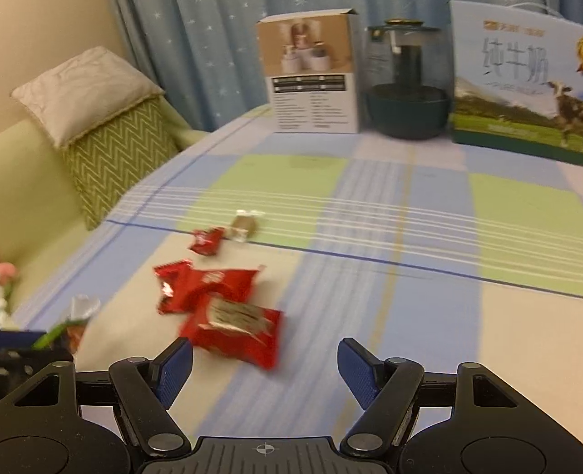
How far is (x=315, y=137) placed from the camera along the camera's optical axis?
48.9 centimetres

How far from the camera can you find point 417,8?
0.573 meters

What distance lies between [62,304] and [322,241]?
260mm

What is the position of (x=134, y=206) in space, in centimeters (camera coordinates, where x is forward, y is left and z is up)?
(40.4, 19.9, 4.2)

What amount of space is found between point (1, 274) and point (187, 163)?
3.010 ft

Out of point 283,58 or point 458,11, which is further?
point 283,58

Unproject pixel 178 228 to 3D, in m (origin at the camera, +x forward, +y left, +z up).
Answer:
(0.345, 0.118, 0.010)

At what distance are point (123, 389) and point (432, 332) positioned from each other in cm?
19.2

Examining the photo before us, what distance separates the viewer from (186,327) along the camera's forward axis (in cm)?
20.8

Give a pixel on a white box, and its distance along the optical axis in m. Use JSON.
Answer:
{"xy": [311, 71], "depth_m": 0.448}

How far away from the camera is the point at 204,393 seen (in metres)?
0.192

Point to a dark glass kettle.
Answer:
(407,85)

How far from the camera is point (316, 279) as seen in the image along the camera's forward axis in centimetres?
26.0

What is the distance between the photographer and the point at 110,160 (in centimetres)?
98.0

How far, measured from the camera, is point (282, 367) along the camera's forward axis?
0.663 feet

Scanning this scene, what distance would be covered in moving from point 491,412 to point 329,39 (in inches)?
18.43

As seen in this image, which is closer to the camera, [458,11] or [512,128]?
[458,11]

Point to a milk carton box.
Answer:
(538,85)

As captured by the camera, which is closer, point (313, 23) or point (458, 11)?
point (458, 11)

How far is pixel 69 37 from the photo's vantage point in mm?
1018
